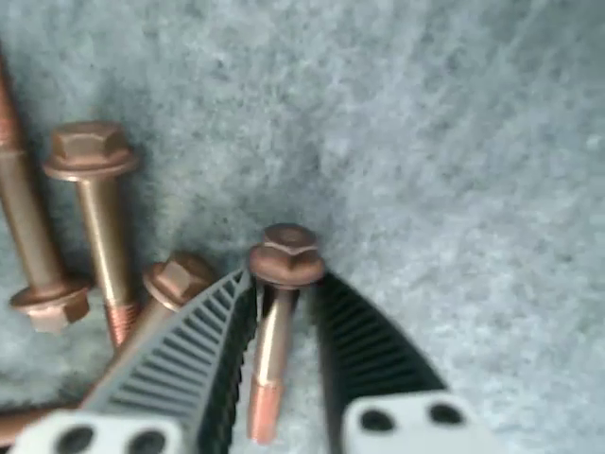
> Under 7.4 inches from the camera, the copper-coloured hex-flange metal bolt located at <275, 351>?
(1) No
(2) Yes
2
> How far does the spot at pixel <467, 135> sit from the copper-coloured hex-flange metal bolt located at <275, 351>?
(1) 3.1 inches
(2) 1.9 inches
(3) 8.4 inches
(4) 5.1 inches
1
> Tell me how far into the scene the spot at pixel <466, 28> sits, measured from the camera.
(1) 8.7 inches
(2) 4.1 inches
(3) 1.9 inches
2
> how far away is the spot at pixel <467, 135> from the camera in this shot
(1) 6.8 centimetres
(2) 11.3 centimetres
2
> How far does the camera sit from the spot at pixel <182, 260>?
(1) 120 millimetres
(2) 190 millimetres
1
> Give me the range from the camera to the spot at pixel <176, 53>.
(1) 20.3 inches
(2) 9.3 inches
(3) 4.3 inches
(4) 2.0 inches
3
